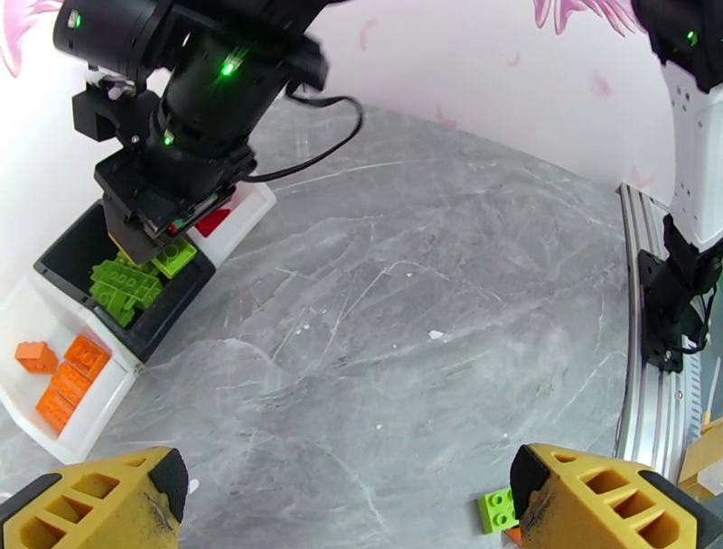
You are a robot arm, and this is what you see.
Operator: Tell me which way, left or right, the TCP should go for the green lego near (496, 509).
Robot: Right
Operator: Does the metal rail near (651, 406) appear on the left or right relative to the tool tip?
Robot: Right
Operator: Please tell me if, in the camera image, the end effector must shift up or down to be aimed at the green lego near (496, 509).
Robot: Down
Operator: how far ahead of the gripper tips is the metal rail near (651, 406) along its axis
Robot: 0.128 m
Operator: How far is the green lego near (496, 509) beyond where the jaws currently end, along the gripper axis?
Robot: 0.062 m
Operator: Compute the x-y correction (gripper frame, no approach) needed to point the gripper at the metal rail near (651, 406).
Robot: Right 0.310 m and down 0.153 m
